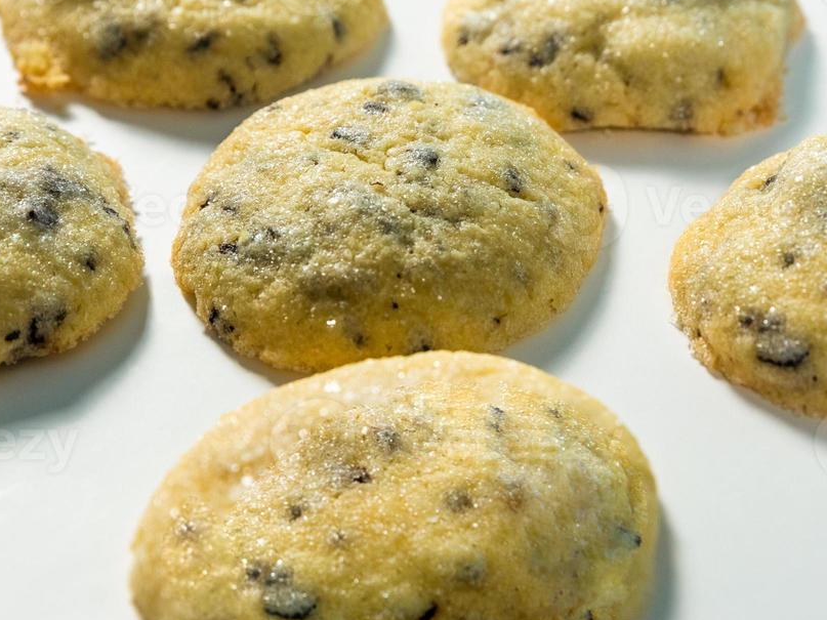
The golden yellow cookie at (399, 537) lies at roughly 0.265 m from the camera.
